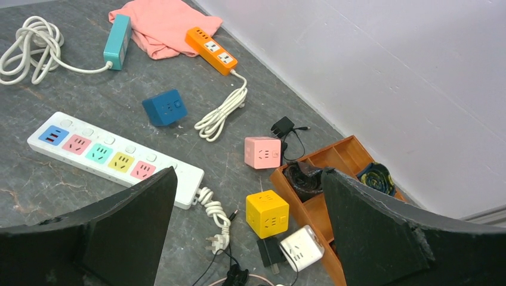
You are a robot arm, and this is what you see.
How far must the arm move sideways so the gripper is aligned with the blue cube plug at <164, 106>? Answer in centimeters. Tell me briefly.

Should be 17.2 centimeters left.

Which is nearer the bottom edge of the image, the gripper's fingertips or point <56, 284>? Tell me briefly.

Point <56, 284> is closer to the bottom edge than the gripper's fingertips.

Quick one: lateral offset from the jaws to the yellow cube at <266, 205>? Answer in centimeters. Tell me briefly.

2.7 centimeters right to line up with the yellow cube at <266, 205>.

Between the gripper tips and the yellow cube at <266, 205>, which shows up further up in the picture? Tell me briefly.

The gripper tips are further up in the picture.

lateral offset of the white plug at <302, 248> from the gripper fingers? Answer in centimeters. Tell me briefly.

Maybe 9.0 centimeters right.

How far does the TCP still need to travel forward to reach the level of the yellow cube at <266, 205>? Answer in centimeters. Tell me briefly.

About 12.2 centimeters along the axis.

